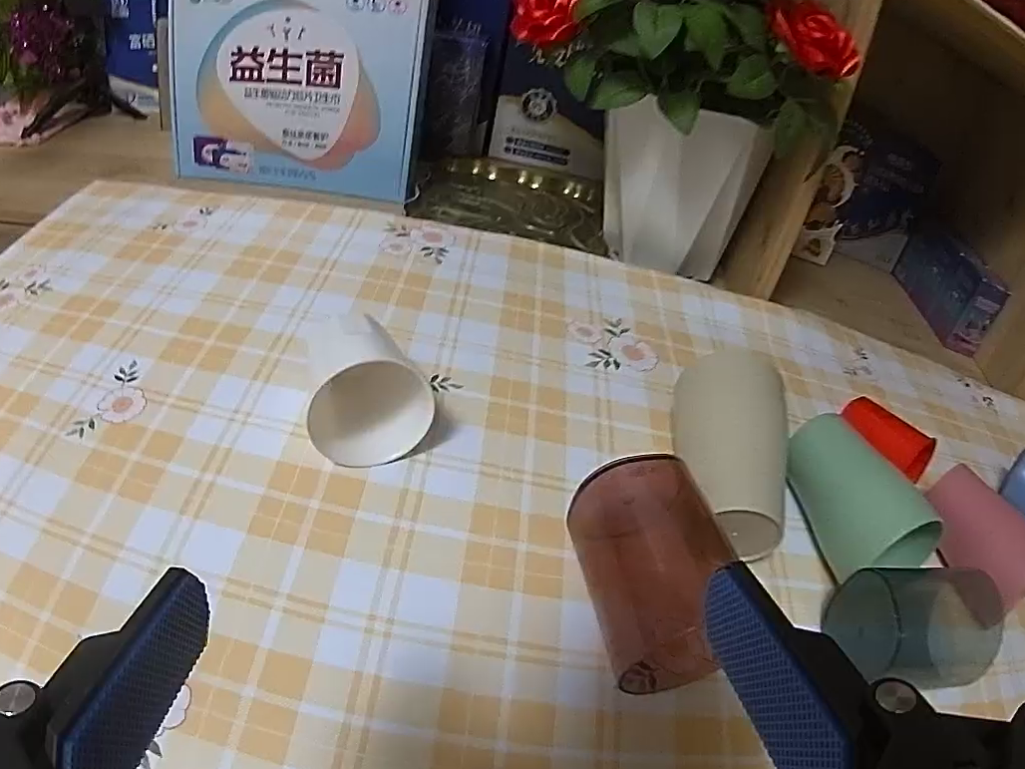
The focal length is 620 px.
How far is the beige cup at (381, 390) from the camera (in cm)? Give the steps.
Actual span ≈ 6.0 cm
Edges: (312, 390), (431, 390)
Apparent span = 431 - 312 = 119 px
Depth = focal length * actual span / apparent span = 620 * 6.0 / 119 = 31.3 cm
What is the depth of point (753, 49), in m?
0.359
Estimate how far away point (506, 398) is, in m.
0.377
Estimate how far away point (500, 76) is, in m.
0.675
